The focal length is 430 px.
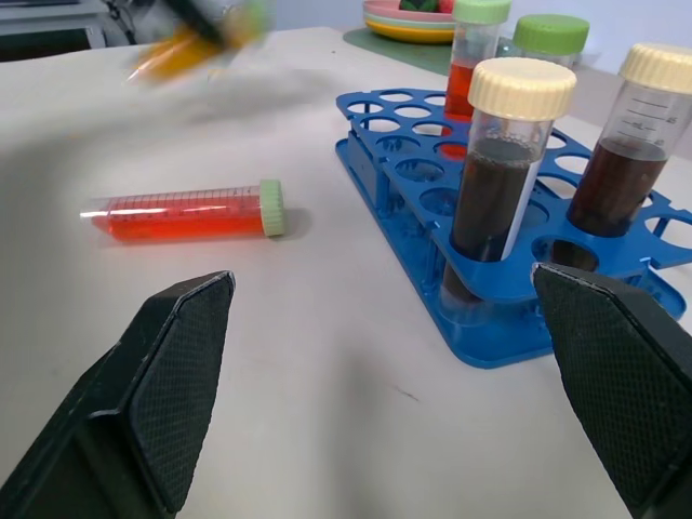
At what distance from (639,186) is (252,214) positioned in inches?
7.33

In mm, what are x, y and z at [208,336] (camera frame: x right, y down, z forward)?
(-26, 15, 83)

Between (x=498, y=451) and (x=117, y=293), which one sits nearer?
(x=498, y=451)

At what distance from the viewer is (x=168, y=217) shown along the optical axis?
0.24 metres

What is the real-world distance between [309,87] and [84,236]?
31.6 centimetres

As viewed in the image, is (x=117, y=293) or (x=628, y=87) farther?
(x=117, y=293)

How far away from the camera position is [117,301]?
0.690ft

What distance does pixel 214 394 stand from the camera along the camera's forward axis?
8.6cm

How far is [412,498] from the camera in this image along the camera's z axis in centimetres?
13.8

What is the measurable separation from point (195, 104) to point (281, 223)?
26.3cm

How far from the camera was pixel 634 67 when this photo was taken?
15.4cm

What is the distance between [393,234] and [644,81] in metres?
0.14

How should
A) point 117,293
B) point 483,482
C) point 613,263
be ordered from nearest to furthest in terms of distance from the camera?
point 483,482, point 613,263, point 117,293

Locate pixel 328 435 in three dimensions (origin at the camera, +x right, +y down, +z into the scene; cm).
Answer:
(-0.5, 6.5, 15.5)

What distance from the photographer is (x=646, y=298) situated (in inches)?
2.84

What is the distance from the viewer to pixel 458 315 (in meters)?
0.19

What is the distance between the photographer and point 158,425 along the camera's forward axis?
62mm

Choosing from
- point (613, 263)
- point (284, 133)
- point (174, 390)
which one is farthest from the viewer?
point (284, 133)

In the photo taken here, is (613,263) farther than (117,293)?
No

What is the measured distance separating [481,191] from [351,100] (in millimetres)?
201

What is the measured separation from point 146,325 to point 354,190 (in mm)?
245

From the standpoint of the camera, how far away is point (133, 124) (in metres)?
0.40

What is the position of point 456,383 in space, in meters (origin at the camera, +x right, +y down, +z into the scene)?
(0.048, 0.051, 0.175)
